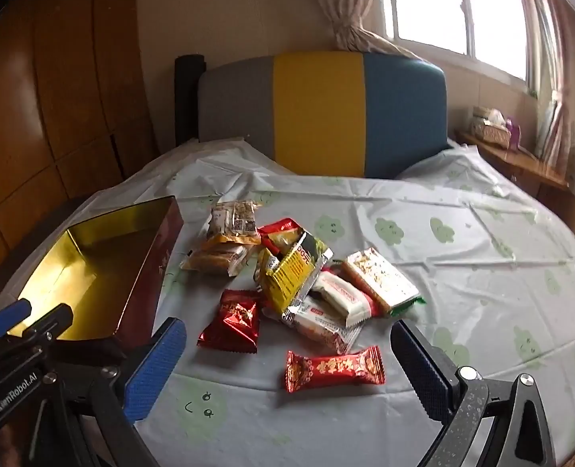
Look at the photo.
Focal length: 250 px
Input: The spot at (x=330, y=84) is how far from the camera?
[A] 255 millimeters
[B] 843 millimeters
[C] 1534 millimeters
[D] 463 millimeters
Output: [B] 843 millimeters
Input: How far is the spot at (x=283, y=200) from the spot at (x=198, y=81)?
[A] 964 millimeters
[B] 227 millimeters
[C] 467 millimeters
[D] 1990 millimeters
Output: [A] 964 millimeters
Input: Compared with the spot at (x=429, y=194), is the spot at (x=198, y=81) farther from the camera?
[A] Yes
[B] No
Output: [A] Yes
